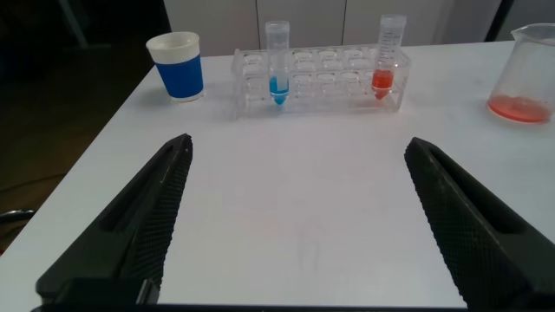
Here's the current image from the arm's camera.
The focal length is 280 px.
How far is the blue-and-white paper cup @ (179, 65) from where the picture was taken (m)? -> ~0.414m
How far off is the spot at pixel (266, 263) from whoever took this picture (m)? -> ~0.239m
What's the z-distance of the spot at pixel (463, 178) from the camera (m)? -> ~0.090m
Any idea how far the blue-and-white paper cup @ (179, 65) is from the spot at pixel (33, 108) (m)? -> ~2.311m
